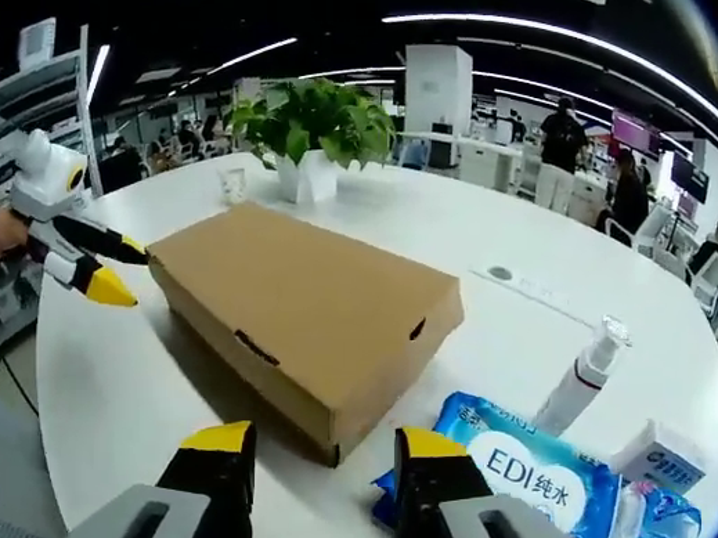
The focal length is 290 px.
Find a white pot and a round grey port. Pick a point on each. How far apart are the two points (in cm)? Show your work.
White pot: pixel (314, 180), depth: about 62.4 cm
Round grey port: pixel (501, 273), depth: about 39.8 cm
Gap in the image plane: about 37.1 cm
Depth gap = 62.4 - 39.8 = 22.6 cm
Straight-line distance = sqrt(gap in the image plane^2 + depth gap^2) = sqrt(37.1^2 + 22.6^2) = 43.4 cm
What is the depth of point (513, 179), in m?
2.463
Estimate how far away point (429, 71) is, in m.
3.822
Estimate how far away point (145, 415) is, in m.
0.215
